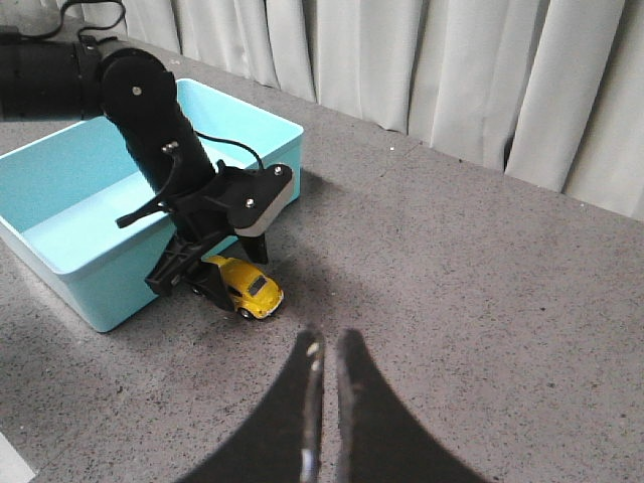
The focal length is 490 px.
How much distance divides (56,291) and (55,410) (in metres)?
0.133

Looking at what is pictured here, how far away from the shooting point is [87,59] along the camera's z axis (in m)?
0.342

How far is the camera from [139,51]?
0.352m

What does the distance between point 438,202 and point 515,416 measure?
0.971 feet

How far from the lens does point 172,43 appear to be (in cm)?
103.3

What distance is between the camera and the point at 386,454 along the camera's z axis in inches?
2.61

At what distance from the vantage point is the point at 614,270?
1.820 feet

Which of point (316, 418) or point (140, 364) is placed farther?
point (140, 364)

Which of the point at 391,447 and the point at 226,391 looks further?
the point at 226,391

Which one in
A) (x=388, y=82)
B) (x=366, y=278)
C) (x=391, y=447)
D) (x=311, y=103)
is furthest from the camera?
(x=311, y=103)

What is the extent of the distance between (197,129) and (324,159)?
0.654 ft

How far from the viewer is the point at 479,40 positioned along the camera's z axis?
1.929 feet

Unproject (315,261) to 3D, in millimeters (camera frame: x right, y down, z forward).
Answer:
(-12, 35, 576)

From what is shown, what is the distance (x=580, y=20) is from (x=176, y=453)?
573mm

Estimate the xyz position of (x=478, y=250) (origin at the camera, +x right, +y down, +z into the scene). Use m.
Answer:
(0.180, 0.023, 0.584)

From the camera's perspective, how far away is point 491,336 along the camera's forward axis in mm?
492

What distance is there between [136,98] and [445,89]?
0.429 metres

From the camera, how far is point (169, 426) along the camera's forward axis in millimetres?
430

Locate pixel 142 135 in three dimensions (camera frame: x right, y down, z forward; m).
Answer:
(-0.137, -0.071, 0.370)

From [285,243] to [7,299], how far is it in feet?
1.012

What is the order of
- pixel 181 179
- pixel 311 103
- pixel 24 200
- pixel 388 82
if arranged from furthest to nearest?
pixel 311 103 > pixel 388 82 > pixel 24 200 > pixel 181 179

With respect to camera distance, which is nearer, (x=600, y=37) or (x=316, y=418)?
(x=316, y=418)

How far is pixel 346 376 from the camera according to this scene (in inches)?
3.54
